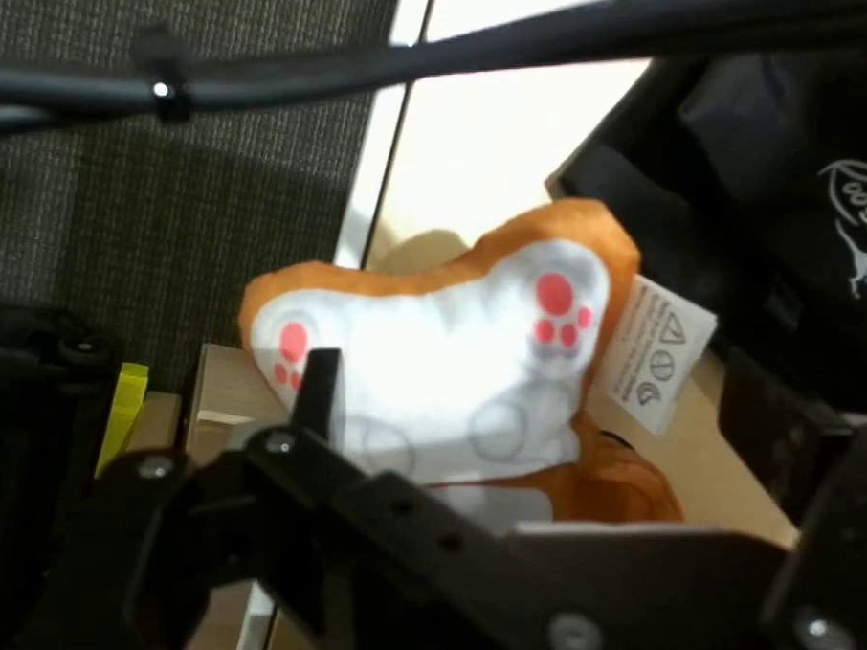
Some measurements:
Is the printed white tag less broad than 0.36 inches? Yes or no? no
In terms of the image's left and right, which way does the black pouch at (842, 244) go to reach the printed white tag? left
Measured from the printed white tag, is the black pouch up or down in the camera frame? up
